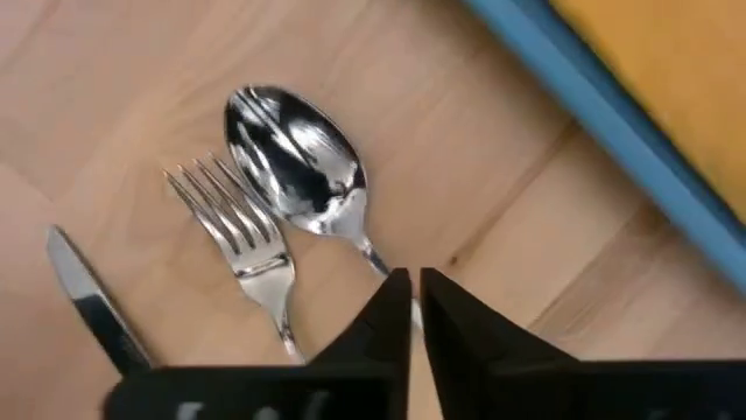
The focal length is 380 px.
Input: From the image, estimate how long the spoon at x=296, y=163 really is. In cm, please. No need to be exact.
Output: It comes to about 8 cm.
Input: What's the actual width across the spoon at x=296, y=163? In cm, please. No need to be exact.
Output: That'd be about 4 cm.
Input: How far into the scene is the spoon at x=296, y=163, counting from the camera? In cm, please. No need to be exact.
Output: I'd say 15 cm.
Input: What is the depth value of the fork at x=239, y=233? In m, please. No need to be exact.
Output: The camera is 0.16 m from the fork at x=239, y=233.
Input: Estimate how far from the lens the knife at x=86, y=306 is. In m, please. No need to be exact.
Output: I'd estimate 0.16 m.
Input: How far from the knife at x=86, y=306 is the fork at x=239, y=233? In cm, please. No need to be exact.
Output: roughly 8 cm
